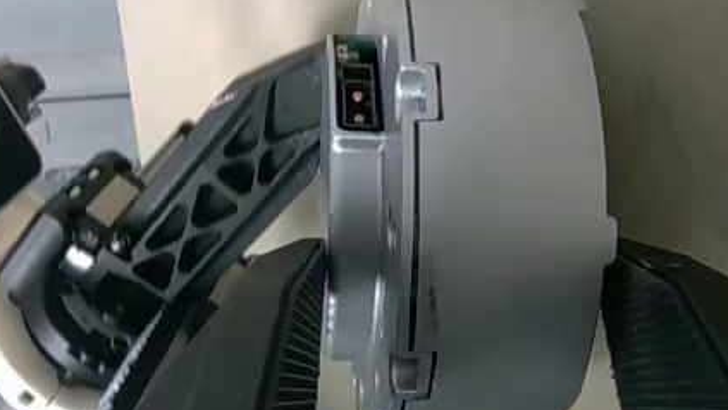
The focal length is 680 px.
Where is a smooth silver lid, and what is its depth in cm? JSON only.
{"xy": [517, 205], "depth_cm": 8.3}
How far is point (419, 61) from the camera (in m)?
0.089
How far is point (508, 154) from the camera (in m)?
0.084
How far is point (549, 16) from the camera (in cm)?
9.5
